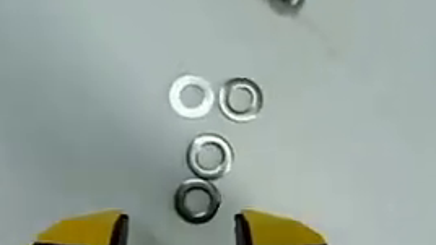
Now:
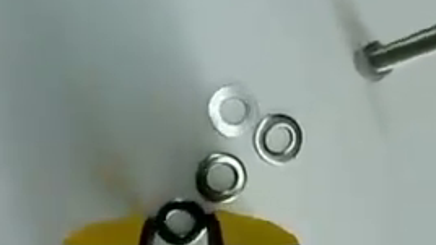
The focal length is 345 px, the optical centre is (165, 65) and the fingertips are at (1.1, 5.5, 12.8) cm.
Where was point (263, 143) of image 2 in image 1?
[230, 108]
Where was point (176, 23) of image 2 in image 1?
[113, 54]
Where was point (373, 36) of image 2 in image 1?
out of view
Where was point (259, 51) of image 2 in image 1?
[187, 41]
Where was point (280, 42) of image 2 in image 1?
[201, 26]
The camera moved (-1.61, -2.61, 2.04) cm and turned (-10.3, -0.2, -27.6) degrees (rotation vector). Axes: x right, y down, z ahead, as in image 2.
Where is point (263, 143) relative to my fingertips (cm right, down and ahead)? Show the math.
In image 1: (230, 108)
Lens distortion: small
Corrected for the turn = (230, 108) rotated by (10.3, 0.2, 27.6) degrees = (218, 73)
Shift in y = 73 - 143 = -70 px
Pixels from centre = 73 - 65 = 8 px
Depth = (focal length × move down - pixels from centre × move ahead) / shift = (345 × (-2.61) - 8 × 2.04) / (-70) = (-900.45 - 16.32) / (-70) = -916.77 / (-70) = 13.1 cm
Right of the camera ≈ 3.9 cm
Down from the camera ≈ 3.1 cm
Offset = (right, down, depth) - fingertips = (3.9, 3.1, 13.1) - (1.1, 5.5, 12.8) = (2.8, -2.4, 0.3) cm
Between the fingers? no
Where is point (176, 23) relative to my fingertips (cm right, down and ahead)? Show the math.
In image 1: (113, 54)
Lens distortion: small
Corrected for the turn = (113, 54) rotated by (10.3, 0.2, 27.6) degrees = (139, -30)
Shift in y = -30 - 23 = -53 px
Pixels from centre = -30 - 65 = -95 px
Depth = (focal length × move down - pixels from centre × move ahead) / shift = (345 × (-2.61) - (-95) × 2.04) / (-53) = (-900.45 - (-193.8)) / (-53) = -706.65 / (-53) = 13.3 cm
Right of the camera = (x - centre x) × depth / focal length = (176 - 165) × 13.3 / 345 = 0.4 cm
Down from the camera = (y - centre y) × depth / focal length = (23 - 65) × 13.3 / 345 = -1.6 cm
Offset = (right, down, depth) - fingertips = (0.4, -1.6, 13.3) - (1.1, 5.5, 12.8) = (-0.7, -7.1, 0.5) cm
Between the fingers? no
